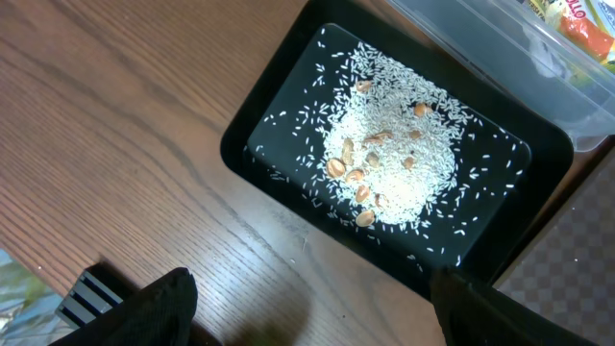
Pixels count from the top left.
Depth reading at point x=488, y=211? 12.1in.
Depth reading at point x=292, y=259? 12.9in.
Depth reading at point x=553, y=299? 11.9in.
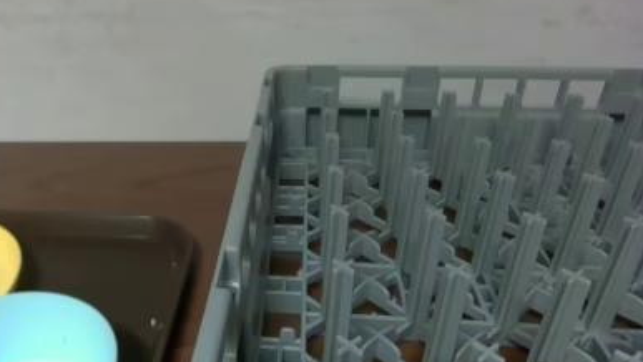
Depth reading at point x=549, y=102? 22.3in.
Depth reading at point x=607, y=238? 17.5in.
Depth reading at point x=436, y=108? 20.7in.
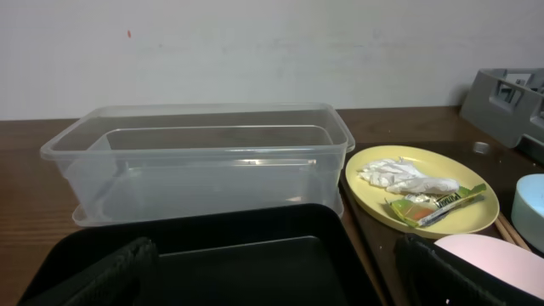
Depth reading at point x=489, y=37? 22.7in.
Depth reading at point x=331, y=93? 23.8in.
Depth reading at point x=185, y=189? 11.8in.
